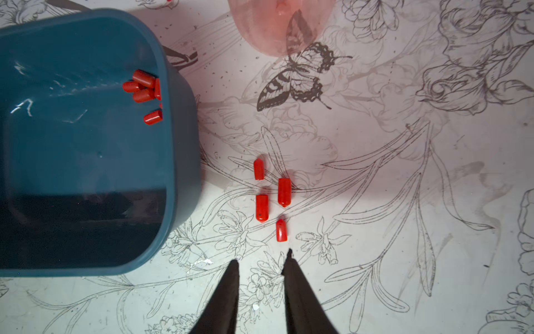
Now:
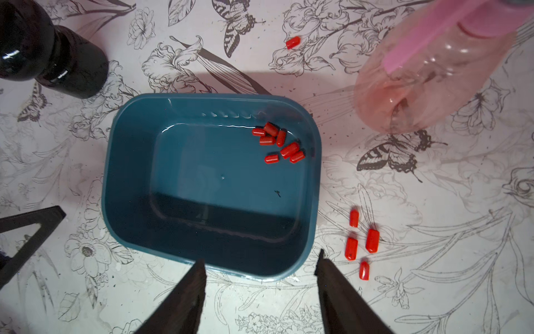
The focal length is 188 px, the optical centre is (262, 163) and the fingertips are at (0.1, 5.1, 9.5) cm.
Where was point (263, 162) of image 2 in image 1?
[143, 124]
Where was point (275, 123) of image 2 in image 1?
[147, 70]
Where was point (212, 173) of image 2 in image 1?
[87, 153]
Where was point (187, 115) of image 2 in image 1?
[36, 82]
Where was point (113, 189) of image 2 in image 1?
out of view
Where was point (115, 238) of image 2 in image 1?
out of view
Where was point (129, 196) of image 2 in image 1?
out of view
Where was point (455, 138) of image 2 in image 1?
[359, 47]
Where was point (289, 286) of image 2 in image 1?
[202, 272]
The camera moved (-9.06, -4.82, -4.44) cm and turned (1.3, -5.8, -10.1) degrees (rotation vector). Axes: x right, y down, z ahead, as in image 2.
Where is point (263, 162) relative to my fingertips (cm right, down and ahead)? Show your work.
Match in image 1: (143, 124)
Lens distortion: small
Without the rotation = (143, 124) rotated by (-1.3, 5.8, 10.1) degrees = (176, 113)
Parallax in x = 176 - 263 = -87 px
Pixels from centre = 176 - 262 = -86 px
Depth = (focal length * move right - pixels from centre * move ahead) / parallax = (188 * (-9.06) - (-86) * (-4.44)) / (-87) = (-1703.28 - 381.84) / (-87) = -2085.12 / (-87) = 24.0 cm
Right of the camera = (x - centre x) * depth / focal length = (263 - 262) * 24.0 / 188 = 0.1 cm
Down from the camera = (y - centre y) * depth / focal length = (162 - 163) * 24.0 / 188 = -0.1 cm
Offset = (right, down, depth) - fingertips = (0.1, -0.1, 24.0) - (0.1, 5.1, 9.5) = (0.0, -5.2, 14.5) cm
Is that point where the fingertips would close? no
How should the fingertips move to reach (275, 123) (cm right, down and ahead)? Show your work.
Match in image 1: (147, 70)
Lens distortion: small
Without the rotation = (147, 70) rotated by (-1.3, 5.8, 10.1) degrees = (189, 64)
Parallax in x = 189 - 275 = -86 px
Pixels from centre = 189 - 262 = -73 px
Depth = (focal length * move right - pixels from centre * move ahead) / parallax = (188 * (-9.06) - (-73) * (-4.44)) / (-86) = (-1703.28 - 324.12) / (-86) = -2027.4 / (-86) = 23.6 cm
Right of the camera ≈ 1.6 cm
Down from the camera ≈ -4.6 cm
Offset = (right, down, depth) - fingertips = (1.6, -4.6, 23.6) - (0.1, 5.1, 9.5) = (1.5, -9.7, 14.1) cm
Is that point where the fingertips would close? no
